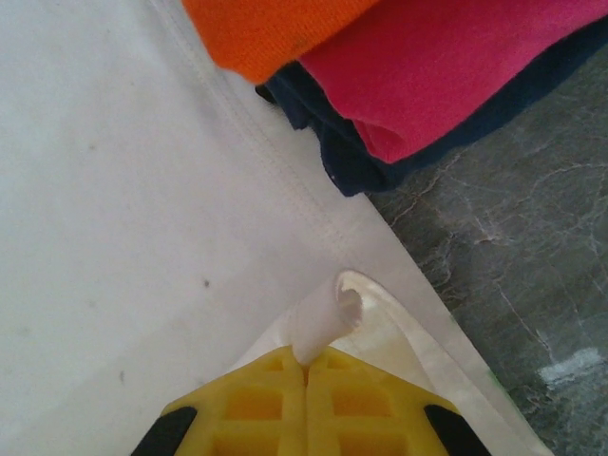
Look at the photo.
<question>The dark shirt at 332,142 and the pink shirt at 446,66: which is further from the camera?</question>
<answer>the dark shirt</answer>
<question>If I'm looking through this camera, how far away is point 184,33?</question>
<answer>~5.2 inches</answer>
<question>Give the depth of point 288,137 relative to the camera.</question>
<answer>~5.1 inches</answer>
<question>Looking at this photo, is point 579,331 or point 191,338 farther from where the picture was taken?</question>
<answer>point 191,338</answer>
